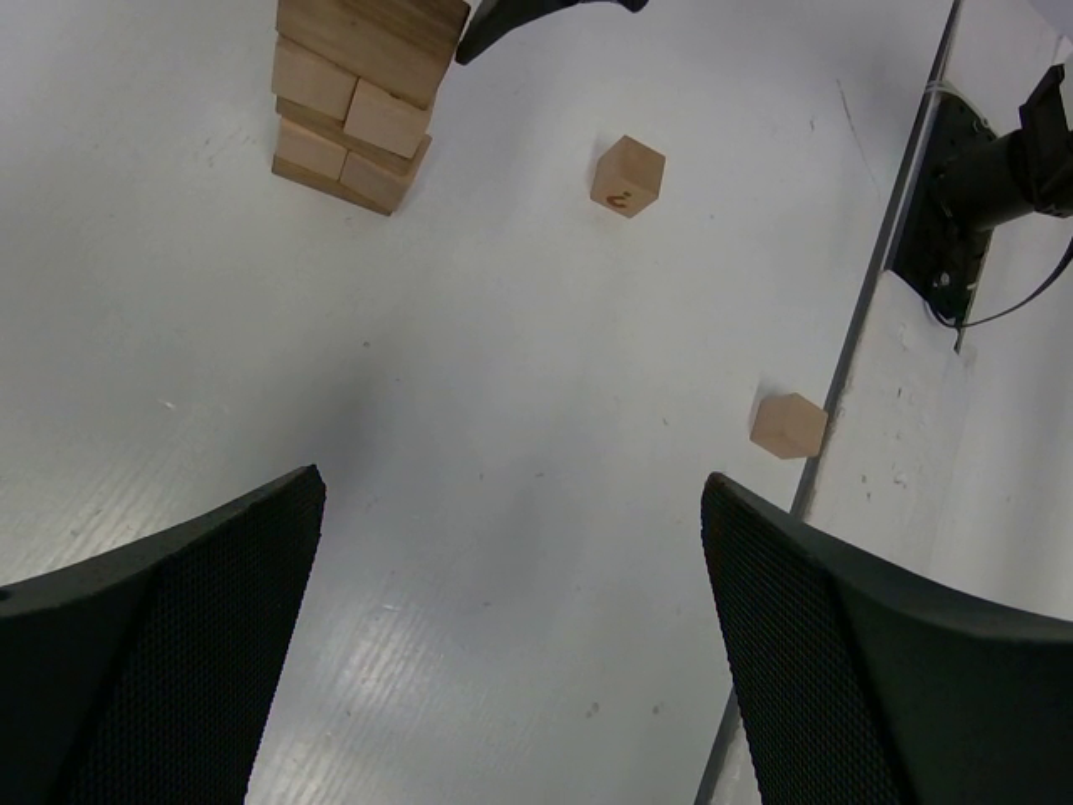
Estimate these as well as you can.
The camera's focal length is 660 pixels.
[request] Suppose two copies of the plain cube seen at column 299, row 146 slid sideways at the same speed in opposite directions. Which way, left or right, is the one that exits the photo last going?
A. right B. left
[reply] A
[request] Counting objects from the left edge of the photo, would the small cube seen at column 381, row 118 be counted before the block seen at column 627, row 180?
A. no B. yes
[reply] B
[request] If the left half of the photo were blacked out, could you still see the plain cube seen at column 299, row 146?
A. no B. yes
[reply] A
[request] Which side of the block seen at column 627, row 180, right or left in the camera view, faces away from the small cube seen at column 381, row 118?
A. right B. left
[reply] A
